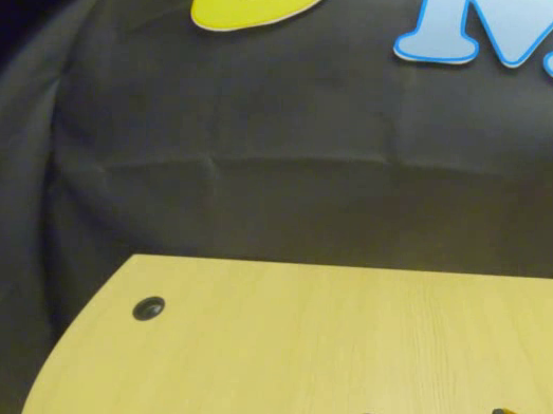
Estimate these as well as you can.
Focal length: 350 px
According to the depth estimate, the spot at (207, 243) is 26.3 inches from the camera.
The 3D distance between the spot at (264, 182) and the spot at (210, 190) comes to 4.5 inches.
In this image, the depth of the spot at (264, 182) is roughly 22.9 inches.
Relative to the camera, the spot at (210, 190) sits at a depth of 24.8 inches.
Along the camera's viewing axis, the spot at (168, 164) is 25.7 inches out.
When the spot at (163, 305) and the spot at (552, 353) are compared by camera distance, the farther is the spot at (163, 305).
